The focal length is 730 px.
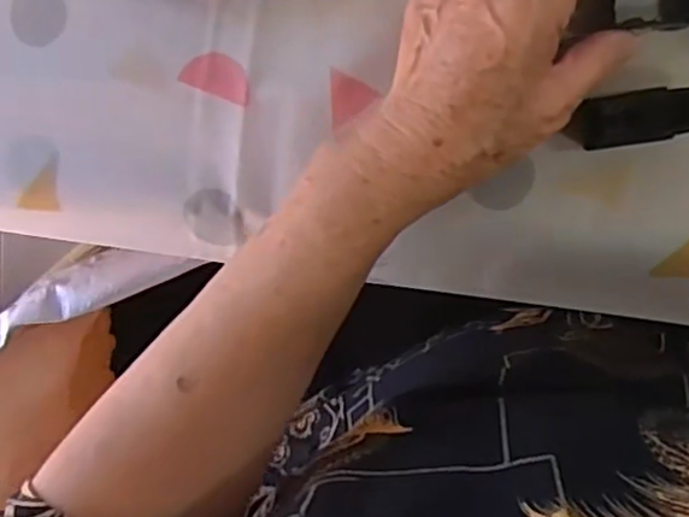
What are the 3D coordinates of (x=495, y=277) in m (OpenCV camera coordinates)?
(0.074, 0.008, 0.357)

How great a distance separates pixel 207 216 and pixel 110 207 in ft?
0.177

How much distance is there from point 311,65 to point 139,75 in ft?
0.301

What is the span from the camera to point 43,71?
1.242 ft

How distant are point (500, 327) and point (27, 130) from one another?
0.893 ft

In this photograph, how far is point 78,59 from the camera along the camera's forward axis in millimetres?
374

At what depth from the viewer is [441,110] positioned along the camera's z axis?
283mm

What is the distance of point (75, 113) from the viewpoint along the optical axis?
0.379 meters

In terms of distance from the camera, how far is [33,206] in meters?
0.385

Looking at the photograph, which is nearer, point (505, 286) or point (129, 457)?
point (129, 457)

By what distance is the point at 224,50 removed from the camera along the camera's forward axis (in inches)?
14.04

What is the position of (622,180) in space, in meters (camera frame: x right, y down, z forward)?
(0.127, -0.036, 0.327)

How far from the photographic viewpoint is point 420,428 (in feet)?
1.055

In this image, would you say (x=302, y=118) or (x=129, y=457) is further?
(x=302, y=118)

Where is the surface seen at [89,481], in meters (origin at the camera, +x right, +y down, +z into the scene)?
(-0.097, 0.084, 0.298)

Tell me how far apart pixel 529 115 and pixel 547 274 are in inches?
3.75

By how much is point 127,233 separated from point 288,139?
104mm

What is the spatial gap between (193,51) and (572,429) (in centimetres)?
24.8

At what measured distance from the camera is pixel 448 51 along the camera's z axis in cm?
28.3

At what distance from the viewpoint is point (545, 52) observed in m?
0.274
